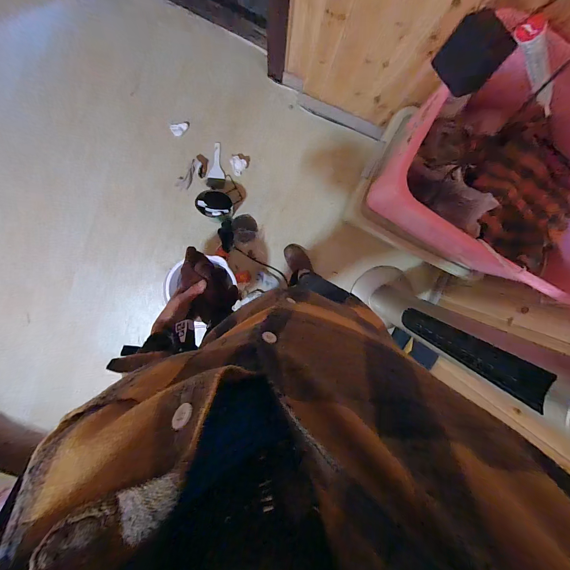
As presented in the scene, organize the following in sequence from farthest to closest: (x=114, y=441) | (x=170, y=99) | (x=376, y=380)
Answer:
(x=170, y=99) → (x=376, y=380) → (x=114, y=441)

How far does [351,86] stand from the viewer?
3.402 ft

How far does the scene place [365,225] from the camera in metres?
0.985

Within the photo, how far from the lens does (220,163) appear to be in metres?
1.261

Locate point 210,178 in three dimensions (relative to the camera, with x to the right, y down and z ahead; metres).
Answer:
(-0.338, -0.480, 1.253)

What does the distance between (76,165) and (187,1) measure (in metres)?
0.877

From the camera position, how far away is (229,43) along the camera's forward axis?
1152 millimetres

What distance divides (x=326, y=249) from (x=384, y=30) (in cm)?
77.5

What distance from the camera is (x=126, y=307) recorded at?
53.01 inches

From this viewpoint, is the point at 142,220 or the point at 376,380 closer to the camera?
the point at 376,380

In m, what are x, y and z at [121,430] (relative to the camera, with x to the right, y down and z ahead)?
(-0.078, 0.070, 0.132)

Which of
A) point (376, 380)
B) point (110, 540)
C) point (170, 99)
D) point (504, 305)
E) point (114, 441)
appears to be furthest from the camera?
point (170, 99)

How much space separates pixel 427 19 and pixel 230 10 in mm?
1092

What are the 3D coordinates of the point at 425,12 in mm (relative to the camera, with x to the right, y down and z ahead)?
(331, -644, 654)

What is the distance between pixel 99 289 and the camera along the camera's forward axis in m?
1.316

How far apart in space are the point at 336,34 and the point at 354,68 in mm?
151

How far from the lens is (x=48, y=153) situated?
3.667 feet

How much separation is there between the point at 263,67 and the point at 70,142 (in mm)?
873

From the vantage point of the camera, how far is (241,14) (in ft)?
4.341

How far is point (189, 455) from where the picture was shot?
110 millimetres

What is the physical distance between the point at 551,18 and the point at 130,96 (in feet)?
4.489

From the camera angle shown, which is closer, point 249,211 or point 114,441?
point 114,441

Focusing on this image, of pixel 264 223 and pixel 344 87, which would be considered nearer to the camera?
pixel 344 87
